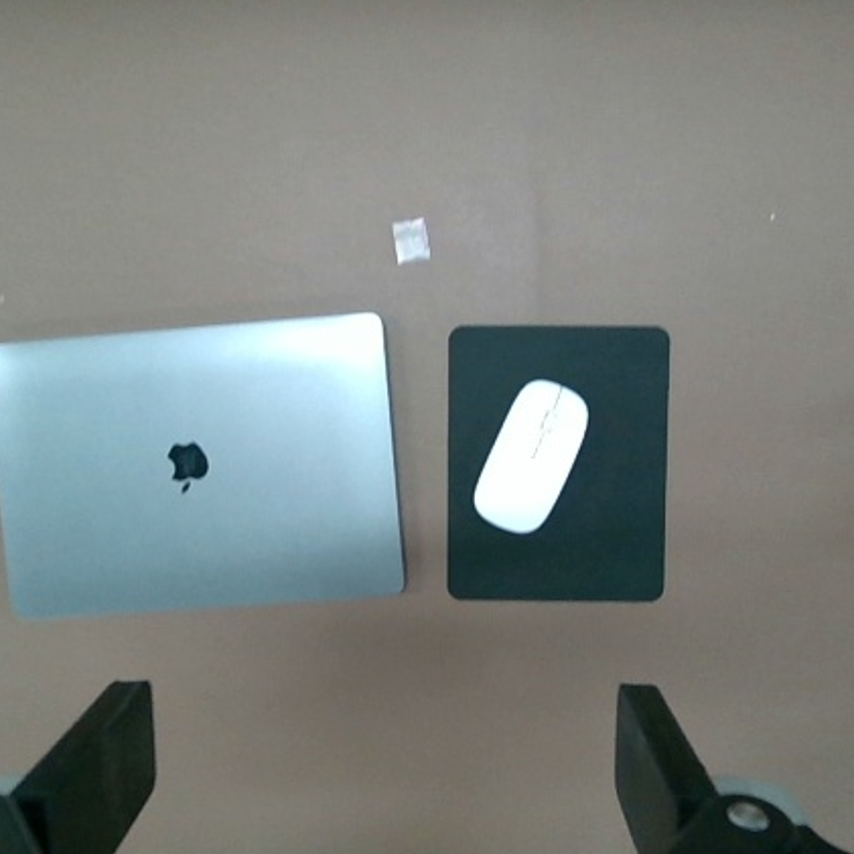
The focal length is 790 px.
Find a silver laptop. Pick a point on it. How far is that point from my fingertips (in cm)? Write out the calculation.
Where the fingertips would meet: pixel (387, 703), depth ≈ 16.4 cm
Silver laptop: pixel (201, 467), depth ≈ 58.1 cm
Ahead = object depth − fingertip depth = 58.1 − 16.4 = 41.7 cm
Right of the fingertips ≈ -16.3 cm
Down from the fingertips ≈ -1.7 cm
Distance = √(ahead² + right² + down²) = √(41.7² + (-16.3)² + (-1.7)²) = 44.8 cm
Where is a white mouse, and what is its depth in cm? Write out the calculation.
Location: (540, 437)
Edges: (500, 528), (563, 387)
Size in the image = √((563 − 500)² + (528 − 387)²) = 154 px
True size ≈ 11.5 cm
Depth = focal length × true size ÷ size in the image = 790 × 11.5 ÷ 154 = 59.0 cm
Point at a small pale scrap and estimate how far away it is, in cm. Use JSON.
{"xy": [410, 234], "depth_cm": 57.8}
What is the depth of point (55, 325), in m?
0.59
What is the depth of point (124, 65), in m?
0.58
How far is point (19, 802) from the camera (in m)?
0.11
